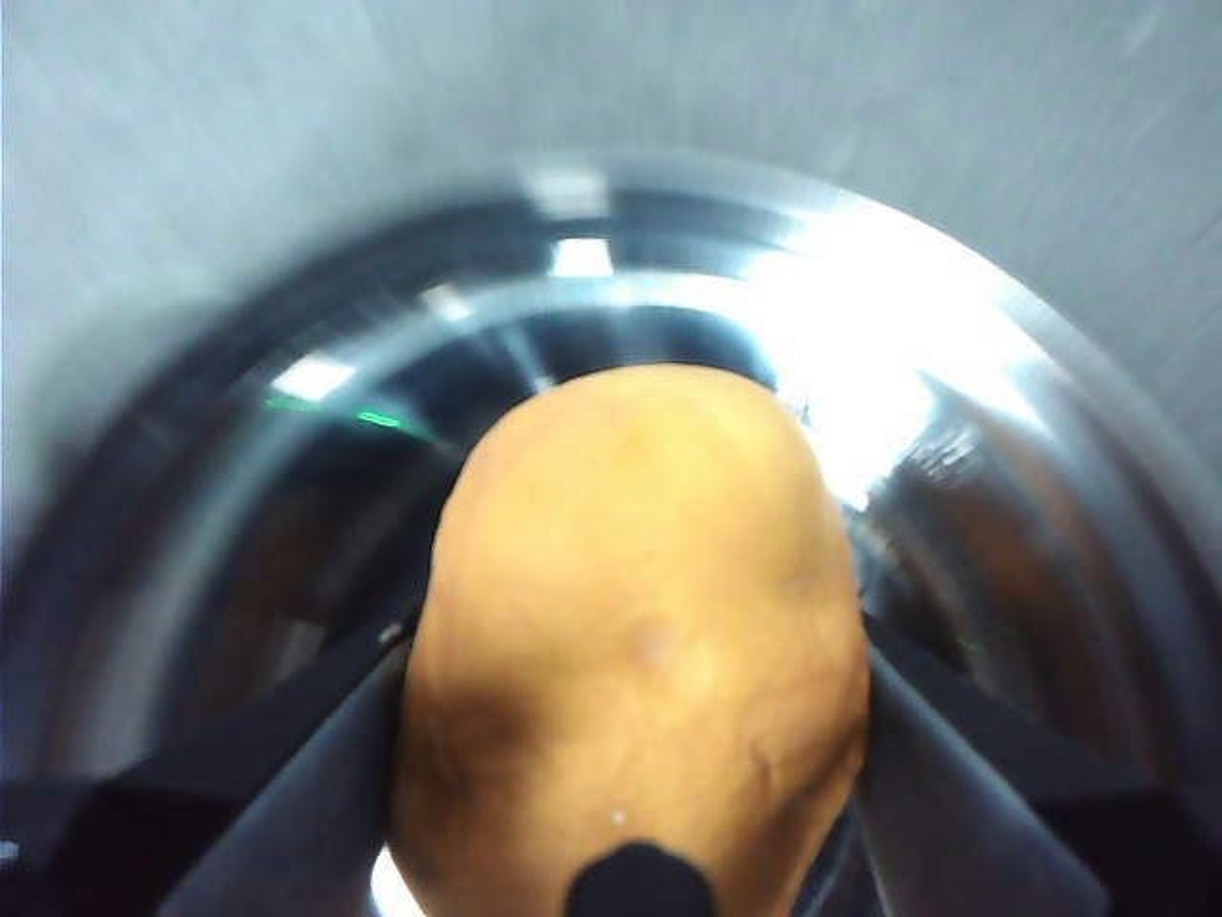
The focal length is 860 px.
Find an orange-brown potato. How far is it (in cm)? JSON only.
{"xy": [638, 667], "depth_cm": 8.5}
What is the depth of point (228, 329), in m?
0.206
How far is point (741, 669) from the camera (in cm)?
8.7
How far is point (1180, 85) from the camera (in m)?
0.325
